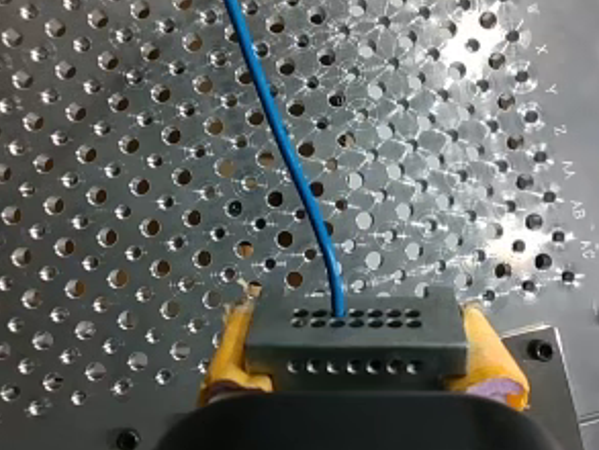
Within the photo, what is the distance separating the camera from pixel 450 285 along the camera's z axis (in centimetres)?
29.4

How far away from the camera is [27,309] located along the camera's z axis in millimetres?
298

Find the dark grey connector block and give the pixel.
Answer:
(354, 336)

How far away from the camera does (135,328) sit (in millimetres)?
297

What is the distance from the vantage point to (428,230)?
298 mm

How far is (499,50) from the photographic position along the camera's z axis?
0.30 m

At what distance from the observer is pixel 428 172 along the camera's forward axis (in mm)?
295

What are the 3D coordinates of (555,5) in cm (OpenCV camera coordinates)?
(12.5, -10.7, 29.6)

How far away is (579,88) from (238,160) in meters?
0.17

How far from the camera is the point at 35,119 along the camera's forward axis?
30.3 centimetres

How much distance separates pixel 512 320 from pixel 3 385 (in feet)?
0.80

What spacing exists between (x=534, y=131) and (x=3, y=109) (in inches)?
9.94

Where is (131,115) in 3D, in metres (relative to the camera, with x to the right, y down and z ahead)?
(-0.078, -0.051, 0.298)

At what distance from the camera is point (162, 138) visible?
0.978 feet

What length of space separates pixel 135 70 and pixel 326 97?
0.09 m

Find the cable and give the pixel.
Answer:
[283, 154]
